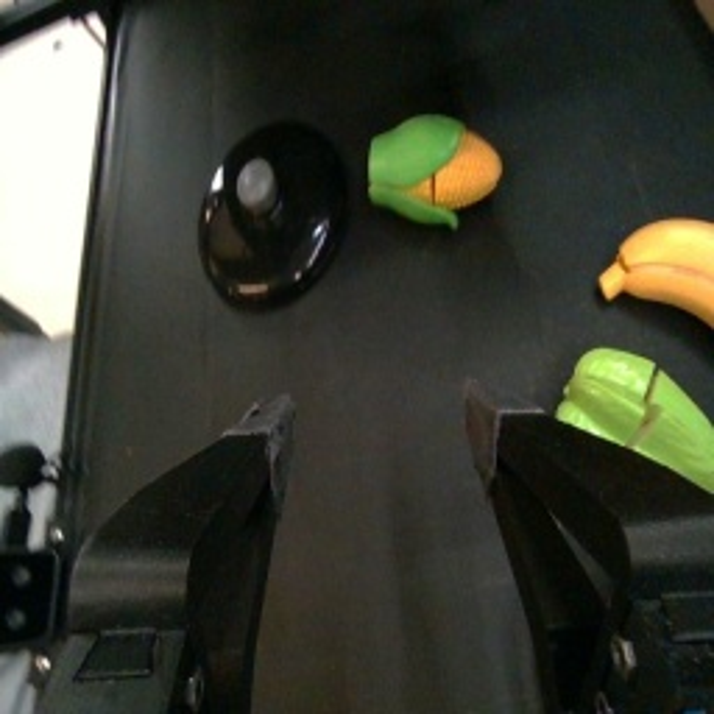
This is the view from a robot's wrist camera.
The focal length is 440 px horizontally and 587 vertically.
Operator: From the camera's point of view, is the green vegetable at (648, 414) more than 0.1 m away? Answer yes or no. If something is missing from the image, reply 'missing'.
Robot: yes
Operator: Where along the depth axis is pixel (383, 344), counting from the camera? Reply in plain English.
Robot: Somewhere near 0.269 m.
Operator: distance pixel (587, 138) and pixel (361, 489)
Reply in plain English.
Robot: ~0.225 m
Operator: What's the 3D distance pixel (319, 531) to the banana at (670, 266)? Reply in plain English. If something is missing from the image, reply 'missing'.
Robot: It comes to 0.217 m.
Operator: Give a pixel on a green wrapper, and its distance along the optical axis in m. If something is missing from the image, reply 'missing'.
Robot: missing
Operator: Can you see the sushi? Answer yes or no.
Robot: no
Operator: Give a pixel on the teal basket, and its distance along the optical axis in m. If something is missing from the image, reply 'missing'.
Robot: missing
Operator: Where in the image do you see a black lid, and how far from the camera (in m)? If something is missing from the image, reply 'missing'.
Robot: (274, 218), 0.293 m
